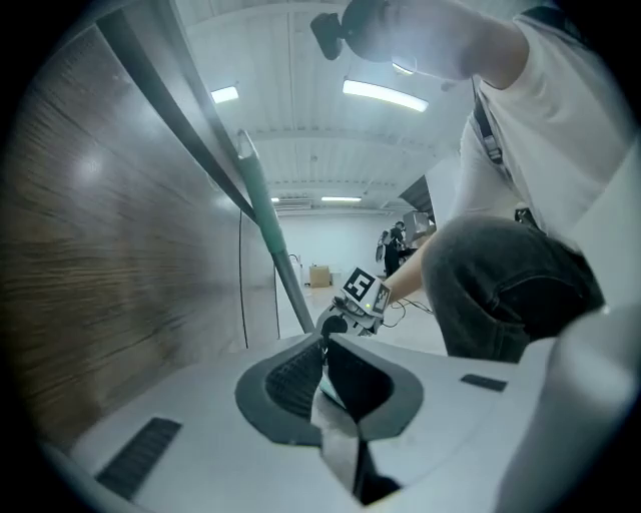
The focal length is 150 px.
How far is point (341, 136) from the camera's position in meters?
2.226

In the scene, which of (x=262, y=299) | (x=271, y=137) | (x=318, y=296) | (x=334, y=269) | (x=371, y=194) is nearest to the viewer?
(x=262, y=299)

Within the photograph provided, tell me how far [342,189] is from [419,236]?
7.991 ft

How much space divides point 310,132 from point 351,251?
3.751m

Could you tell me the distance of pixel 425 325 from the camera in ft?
3.582

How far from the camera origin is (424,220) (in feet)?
12.587

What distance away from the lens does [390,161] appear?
3.064 m

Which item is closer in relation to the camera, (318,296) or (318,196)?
(318,296)

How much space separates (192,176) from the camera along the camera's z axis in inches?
5.55

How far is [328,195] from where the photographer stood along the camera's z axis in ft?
14.226

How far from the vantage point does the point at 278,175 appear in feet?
11.471

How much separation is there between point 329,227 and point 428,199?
3286 mm

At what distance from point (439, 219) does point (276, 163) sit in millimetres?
3858

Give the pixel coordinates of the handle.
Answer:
(265, 219)

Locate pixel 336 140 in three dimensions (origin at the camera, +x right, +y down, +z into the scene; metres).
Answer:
(0.227, -2.029, 2.262)

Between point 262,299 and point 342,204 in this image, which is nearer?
point 262,299

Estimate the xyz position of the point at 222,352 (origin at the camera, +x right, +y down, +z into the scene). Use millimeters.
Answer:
(-158, 150, 190)

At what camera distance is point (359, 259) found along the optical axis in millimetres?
5151
